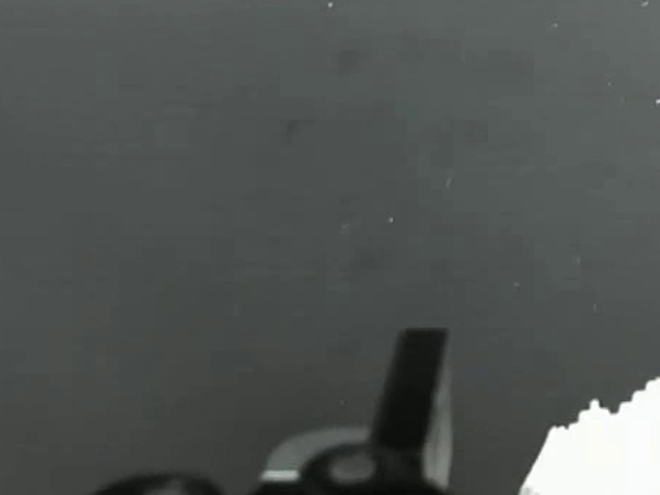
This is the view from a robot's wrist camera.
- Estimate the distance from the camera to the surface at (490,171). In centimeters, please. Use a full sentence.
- The distance between the lens and the surface at (490,171) is 43.4 centimetres.
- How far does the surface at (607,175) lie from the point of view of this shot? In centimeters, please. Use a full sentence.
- The surface at (607,175) has a depth from the camera of 43.0 centimetres.
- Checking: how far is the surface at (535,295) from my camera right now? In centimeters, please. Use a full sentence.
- The surface at (535,295) has a depth from the camera of 44.5 centimetres.
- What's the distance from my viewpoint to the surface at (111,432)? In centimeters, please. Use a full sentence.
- From the viewpoint of this photo, the surface at (111,432) is 47.2 centimetres away.
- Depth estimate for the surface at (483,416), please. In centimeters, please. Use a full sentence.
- The distance from the camera to the surface at (483,416) comes out to 45.9 centimetres.
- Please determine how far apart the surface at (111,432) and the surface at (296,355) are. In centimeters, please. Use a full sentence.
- Measured in 3D, the distance from the surface at (111,432) to the surface at (296,355) is 8.4 centimetres.
